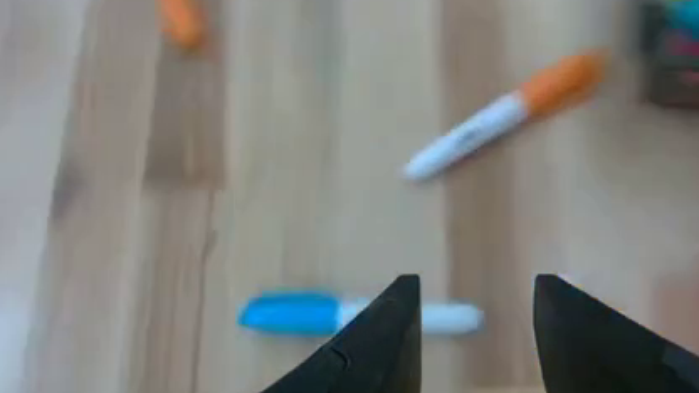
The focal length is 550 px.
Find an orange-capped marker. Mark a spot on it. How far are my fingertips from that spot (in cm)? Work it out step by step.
Where the fingertips would meet: at (478, 291), depth ≈ 10.9 cm
Orange-capped marker: at (560, 86), depth ≈ 20.9 cm
Forward = object depth − fingertip depth = 20.9 − 10.9 = 10.0 cm
Right of the fingertips ≈ 4.1 cm
Down from the fingertips ≈ -6.1 cm
Straight-line distance = √(forward² + right² + down²) = √(10.0² + 4.1² + (-6.1)²) = 12.4 cm
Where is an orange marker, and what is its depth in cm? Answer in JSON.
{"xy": [178, 5], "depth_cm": 24.8}
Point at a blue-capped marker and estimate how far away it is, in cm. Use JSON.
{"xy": [286, 313], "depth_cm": 19.6}
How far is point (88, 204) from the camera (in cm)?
23.5
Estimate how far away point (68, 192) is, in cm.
23.8
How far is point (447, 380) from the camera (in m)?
0.192
